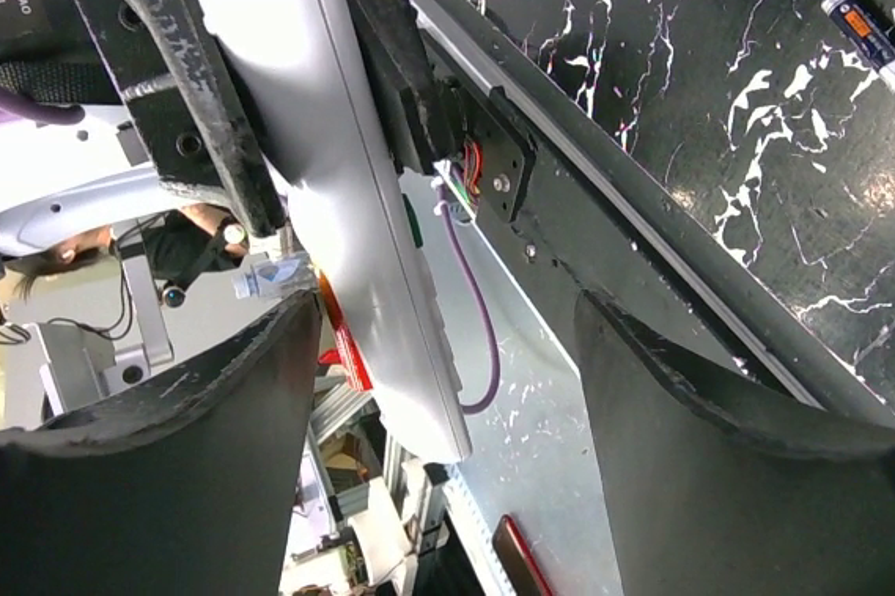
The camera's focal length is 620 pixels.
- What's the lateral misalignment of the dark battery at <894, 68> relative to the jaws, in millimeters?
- right 152 millimeters
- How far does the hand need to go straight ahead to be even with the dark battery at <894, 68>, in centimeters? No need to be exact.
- 9 centimeters
